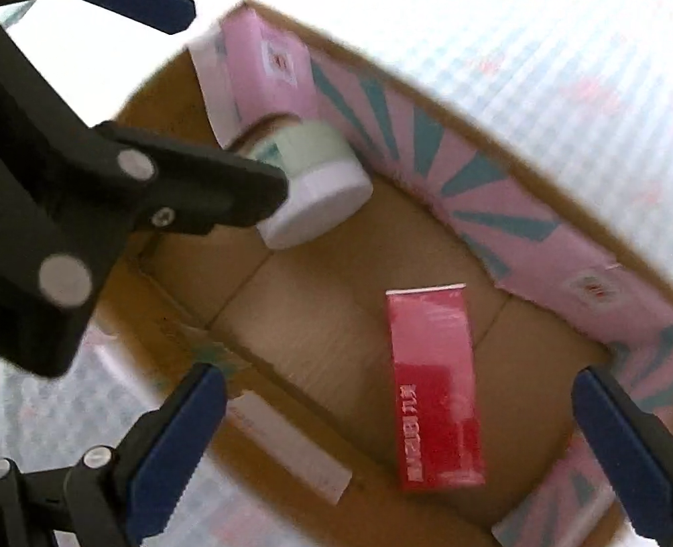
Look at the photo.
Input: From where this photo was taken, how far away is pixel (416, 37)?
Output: Pixel (416, 37) lies at roughly 302mm from the camera.
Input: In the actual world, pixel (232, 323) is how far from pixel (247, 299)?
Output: Pixel (232, 323) and pixel (247, 299) sit about 19mm from each other.
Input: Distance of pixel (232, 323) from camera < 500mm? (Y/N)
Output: Y
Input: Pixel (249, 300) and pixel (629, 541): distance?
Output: Measured in 3D, the distance from pixel (249, 300) to pixel (629, 541) is 310mm.
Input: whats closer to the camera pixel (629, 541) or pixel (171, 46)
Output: Of pixel (629, 541) and pixel (171, 46), the lower depth value goes to pixel (629, 541).
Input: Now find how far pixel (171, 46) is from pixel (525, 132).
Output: A straight line from pixel (525, 132) to pixel (171, 46) would be 349mm long.
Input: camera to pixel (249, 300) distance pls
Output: By my estimate, pixel (249, 300) is 264mm from the camera.
